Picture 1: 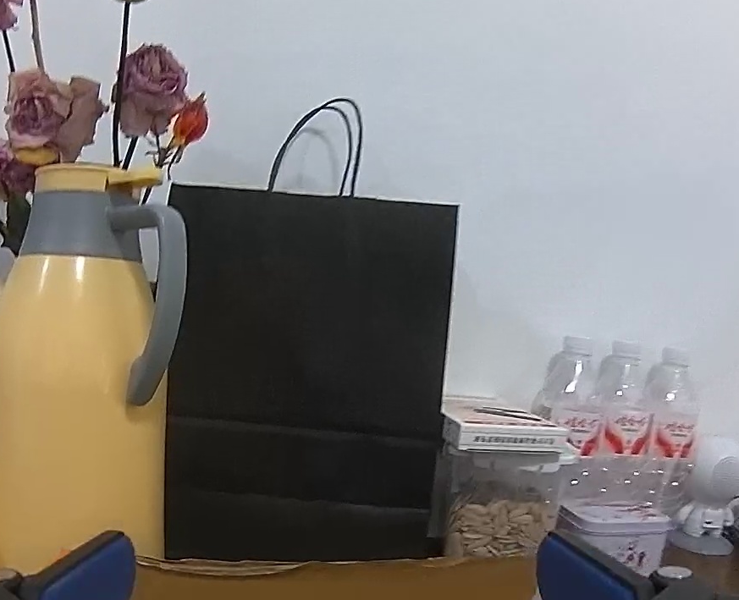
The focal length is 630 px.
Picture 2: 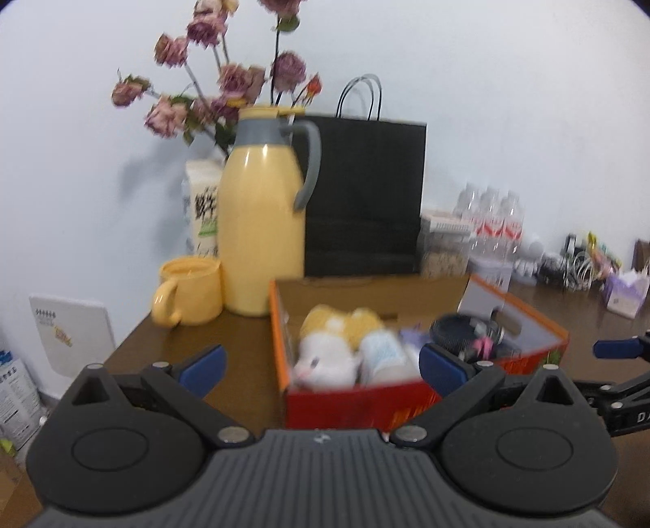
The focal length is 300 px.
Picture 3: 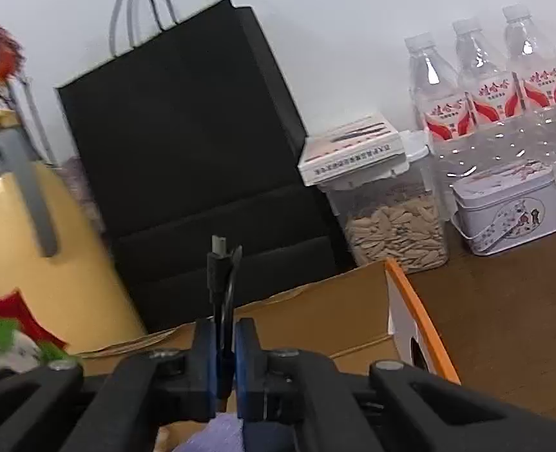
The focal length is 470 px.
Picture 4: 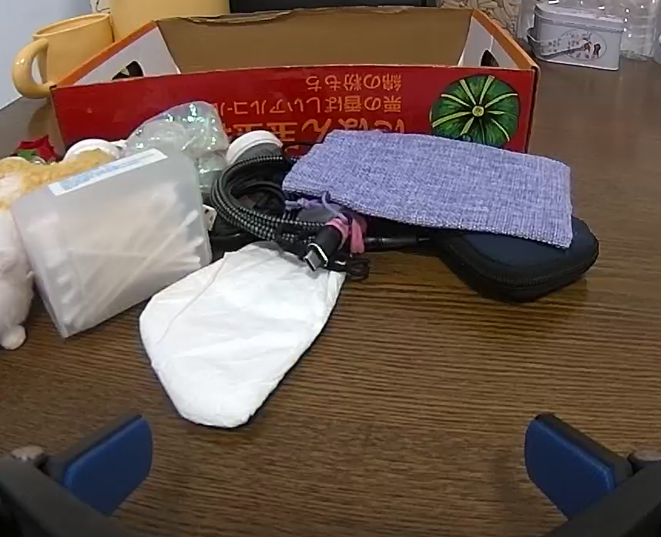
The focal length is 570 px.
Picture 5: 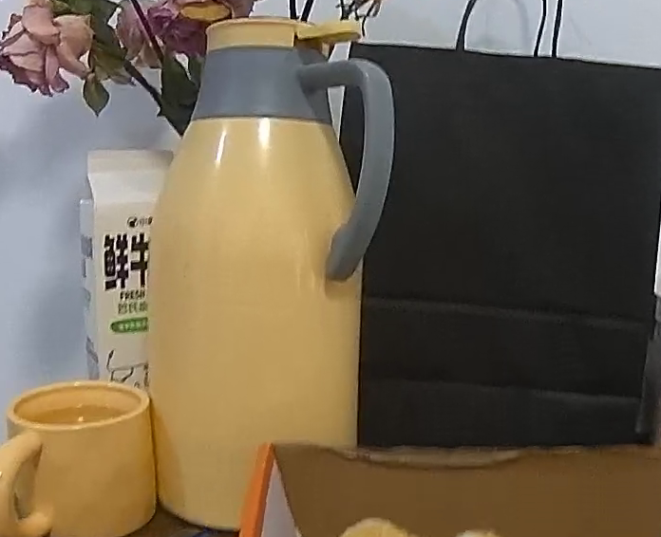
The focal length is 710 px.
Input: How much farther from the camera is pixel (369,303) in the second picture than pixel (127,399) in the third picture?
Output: 37.0 cm
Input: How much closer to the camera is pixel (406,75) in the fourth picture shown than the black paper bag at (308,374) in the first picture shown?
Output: 19.1 cm
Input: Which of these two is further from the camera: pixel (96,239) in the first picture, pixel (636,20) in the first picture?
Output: pixel (636,20) in the first picture
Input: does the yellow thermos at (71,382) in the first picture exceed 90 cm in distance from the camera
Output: no
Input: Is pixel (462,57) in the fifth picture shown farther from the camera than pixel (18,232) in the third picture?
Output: yes
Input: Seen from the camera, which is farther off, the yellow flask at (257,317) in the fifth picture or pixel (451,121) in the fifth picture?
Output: pixel (451,121) in the fifth picture
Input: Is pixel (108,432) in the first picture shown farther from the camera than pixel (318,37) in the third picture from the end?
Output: no
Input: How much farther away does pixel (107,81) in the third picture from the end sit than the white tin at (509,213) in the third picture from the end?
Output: 7.1 cm
